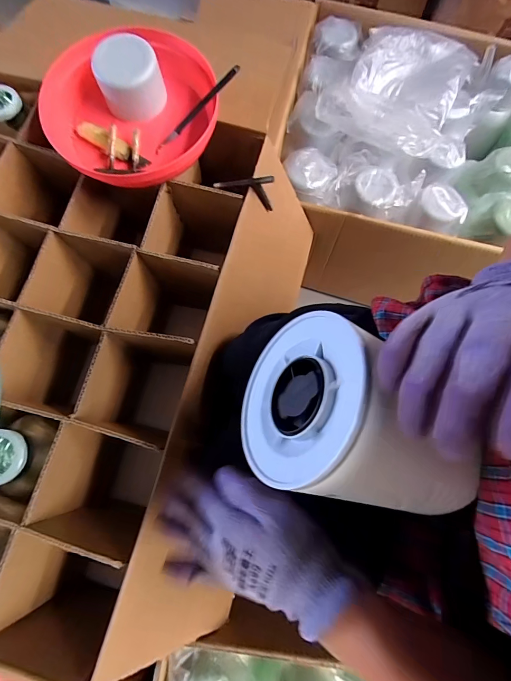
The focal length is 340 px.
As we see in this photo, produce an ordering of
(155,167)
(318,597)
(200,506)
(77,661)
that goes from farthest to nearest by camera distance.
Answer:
1. (155,167)
2. (77,661)
3. (200,506)
4. (318,597)

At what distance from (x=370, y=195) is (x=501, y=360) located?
59.7 centimetres

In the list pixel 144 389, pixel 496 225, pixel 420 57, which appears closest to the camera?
pixel 144 389

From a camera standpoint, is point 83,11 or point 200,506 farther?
point 83,11

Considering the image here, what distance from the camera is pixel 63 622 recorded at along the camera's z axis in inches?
16.29

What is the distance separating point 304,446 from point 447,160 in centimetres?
74.6

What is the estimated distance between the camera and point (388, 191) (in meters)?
0.671

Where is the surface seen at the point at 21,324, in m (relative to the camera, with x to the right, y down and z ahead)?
(-0.302, -0.021, 0.440)

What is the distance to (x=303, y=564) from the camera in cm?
23.9

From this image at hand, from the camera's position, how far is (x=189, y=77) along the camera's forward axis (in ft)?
1.658

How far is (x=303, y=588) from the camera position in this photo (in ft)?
0.782

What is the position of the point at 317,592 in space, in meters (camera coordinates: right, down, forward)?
(0.043, 0.174, 0.236)

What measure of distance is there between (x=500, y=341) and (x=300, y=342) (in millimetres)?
138

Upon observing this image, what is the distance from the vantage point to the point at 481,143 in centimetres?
94.5

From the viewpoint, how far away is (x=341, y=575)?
9.54 inches

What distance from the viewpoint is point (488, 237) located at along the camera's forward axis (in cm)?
66.1

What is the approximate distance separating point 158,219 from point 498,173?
686 mm

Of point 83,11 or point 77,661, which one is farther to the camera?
point 83,11

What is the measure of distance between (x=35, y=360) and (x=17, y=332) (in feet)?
0.153

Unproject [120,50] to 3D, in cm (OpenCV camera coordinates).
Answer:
(-17.5, -37.7, 44.4)

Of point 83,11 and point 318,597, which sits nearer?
point 318,597

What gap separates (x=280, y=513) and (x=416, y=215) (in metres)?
0.678

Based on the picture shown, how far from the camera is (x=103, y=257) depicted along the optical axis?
552 mm
